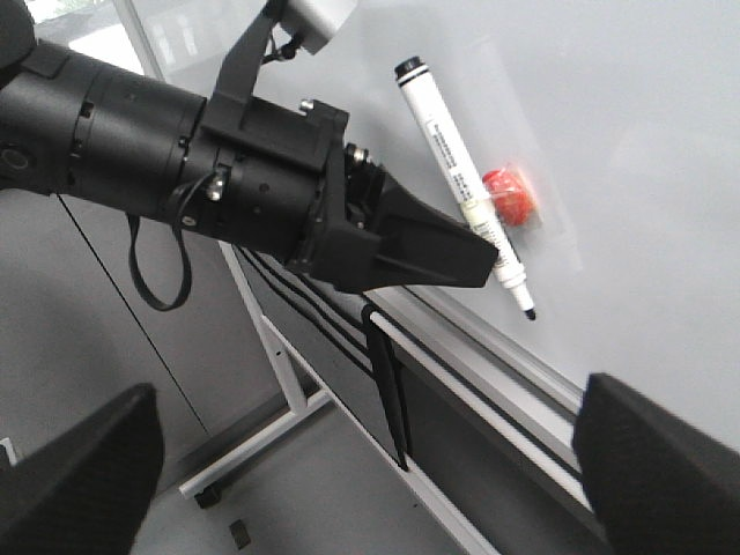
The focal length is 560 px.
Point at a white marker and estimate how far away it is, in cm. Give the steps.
Pixel: (414, 80)
Endpoints: (406, 62), (534, 319)
Apparent size = √((534 − 406)² + (319 − 62)²) = 287 px
True size ≈ 13.8 cm
Depth = focal length × true size / apparent size = 560 × 13.8 / 287 = 26.9 cm
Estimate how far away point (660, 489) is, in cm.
8.8
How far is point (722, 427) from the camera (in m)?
0.248
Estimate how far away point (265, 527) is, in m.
1.209
